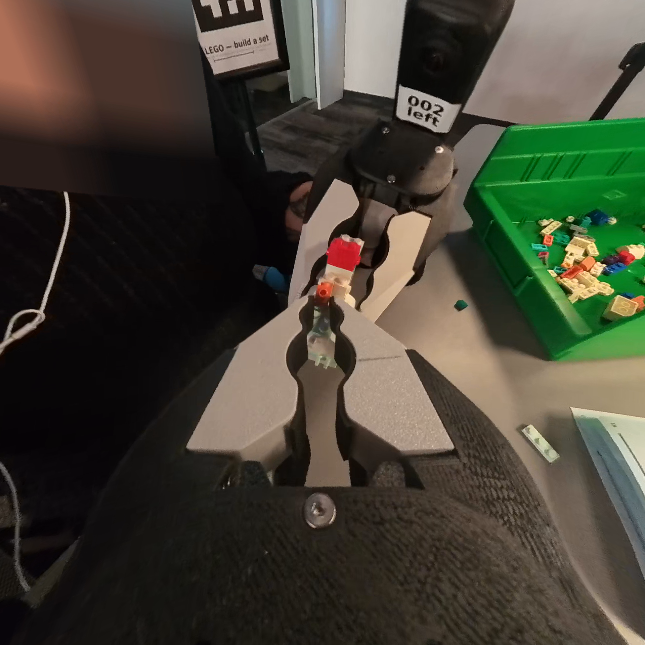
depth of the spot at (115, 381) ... 208 mm
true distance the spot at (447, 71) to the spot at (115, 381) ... 292 mm
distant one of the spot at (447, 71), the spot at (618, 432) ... The spot at (618, 432)
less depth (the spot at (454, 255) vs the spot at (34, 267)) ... The spot at (34, 267)
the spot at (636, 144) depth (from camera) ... 270 mm
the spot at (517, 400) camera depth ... 213 mm
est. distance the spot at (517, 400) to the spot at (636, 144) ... 293 mm
